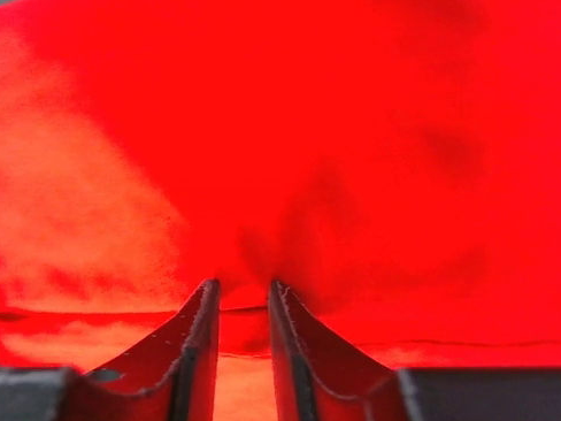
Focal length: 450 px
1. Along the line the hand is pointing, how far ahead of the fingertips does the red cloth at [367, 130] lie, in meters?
approximately 0.021 m
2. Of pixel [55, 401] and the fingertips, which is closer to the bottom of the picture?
pixel [55, 401]
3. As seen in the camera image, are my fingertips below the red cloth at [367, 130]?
yes
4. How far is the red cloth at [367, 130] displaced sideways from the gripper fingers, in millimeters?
35 mm to the right
